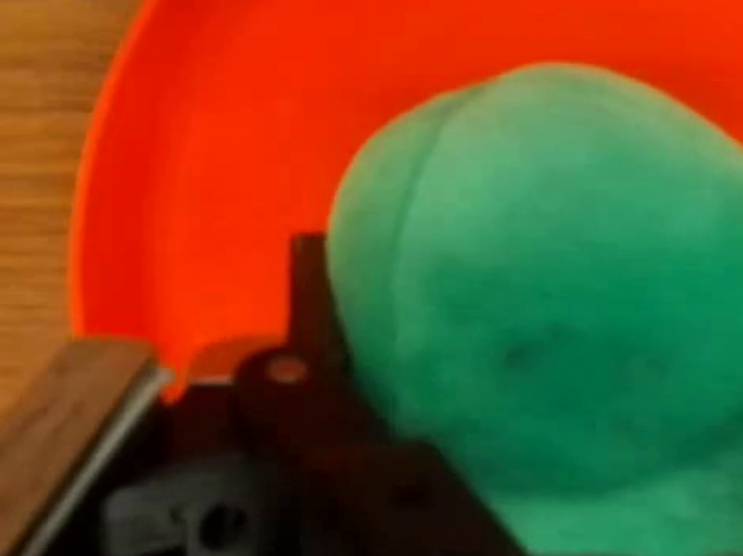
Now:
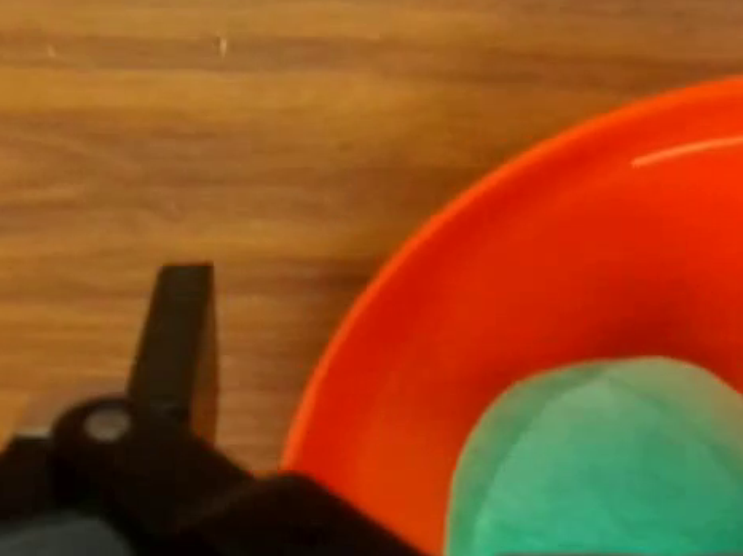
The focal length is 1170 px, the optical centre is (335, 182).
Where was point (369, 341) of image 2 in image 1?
[176, 27]
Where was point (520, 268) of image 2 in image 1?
out of view
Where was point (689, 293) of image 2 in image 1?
out of view
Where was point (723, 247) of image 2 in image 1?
out of view
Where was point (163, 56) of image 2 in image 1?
out of view
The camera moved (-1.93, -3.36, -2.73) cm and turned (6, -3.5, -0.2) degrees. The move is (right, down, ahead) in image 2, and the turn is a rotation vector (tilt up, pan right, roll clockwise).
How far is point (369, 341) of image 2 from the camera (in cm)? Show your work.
Same point in image 1: (176, 27)
Lens distortion: small
With the camera's turn undone = (176, 27) rotated by (-6, 3.5, 0.2) degrees = (250, 151)
Shift in y = 151 - 341 = -190 px
Pixels from centre = 151 - 182 = -31 px
Depth = (focal length * move down - pixels from centre * move ahead) / shift = (1170 * (-3.36) - (-31) * (-2.73)) / (-190) = (-3931.2 - 84.63) / (-190) = -4015.83 / (-190) = 21.1 cm
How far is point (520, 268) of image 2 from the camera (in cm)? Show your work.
Same point in image 1: out of view, so can't triangulate
Depth by eye ~ 22.0 cm
